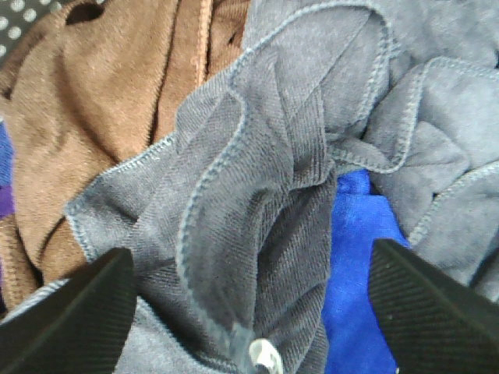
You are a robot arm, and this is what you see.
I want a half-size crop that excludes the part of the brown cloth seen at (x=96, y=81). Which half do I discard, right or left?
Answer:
left
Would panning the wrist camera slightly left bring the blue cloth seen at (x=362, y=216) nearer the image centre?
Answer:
no
